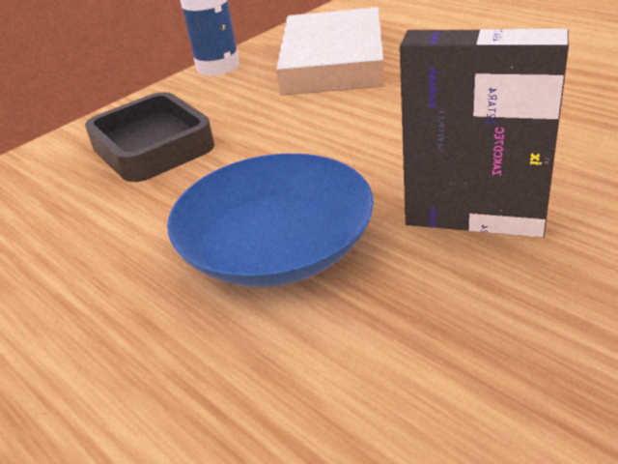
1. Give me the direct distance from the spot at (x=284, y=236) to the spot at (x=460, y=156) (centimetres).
12.0 cm
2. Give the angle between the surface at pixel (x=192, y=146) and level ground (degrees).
90 deg
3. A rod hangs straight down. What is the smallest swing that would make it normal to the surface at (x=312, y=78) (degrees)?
90 deg
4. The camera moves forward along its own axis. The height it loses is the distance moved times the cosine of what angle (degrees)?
53 deg
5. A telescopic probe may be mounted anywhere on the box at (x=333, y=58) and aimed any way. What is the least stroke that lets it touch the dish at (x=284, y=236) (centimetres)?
14.8 cm
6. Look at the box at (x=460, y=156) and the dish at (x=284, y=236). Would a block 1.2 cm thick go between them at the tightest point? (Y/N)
Y
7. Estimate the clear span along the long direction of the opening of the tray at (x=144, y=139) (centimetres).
7.9 cm
